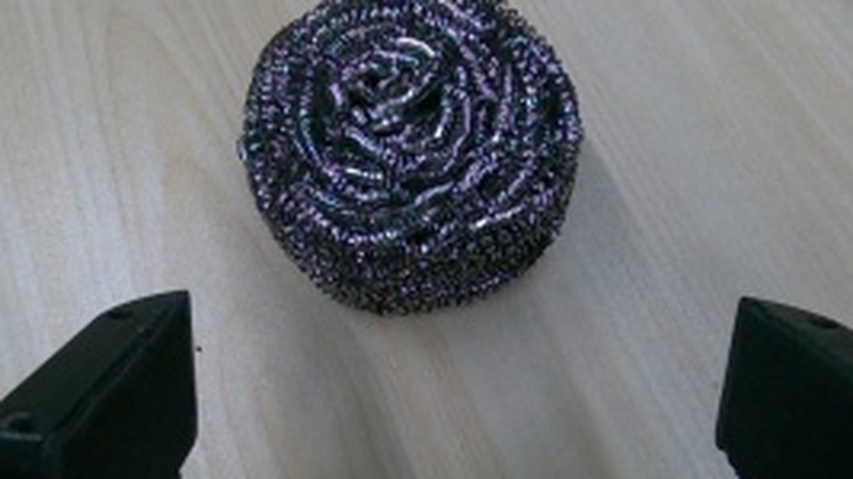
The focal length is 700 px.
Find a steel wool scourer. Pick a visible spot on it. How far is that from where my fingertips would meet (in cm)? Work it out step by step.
Where the fingertips would meet: pixel (443, 317), depth ~ 11.2 cm
Steel wool scourer: pixel (410, 142), depth ~ 11.0 cm
Ahead = object depth - fingertip depth = 11.0 - 11.2 = -0.2 cm
Right of the fingertips ~ -0.5 cm
Down from the fingertips ~ -2.8 cm
Total distance = sqrt(ahead**2 + right**2 + down**2) = sqrt((-0.2)**2 + (-0.5)**2 + (-2.8)**2) = 2.9 cm
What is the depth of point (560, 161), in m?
0.112
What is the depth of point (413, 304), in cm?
12.9
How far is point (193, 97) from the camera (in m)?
0.158
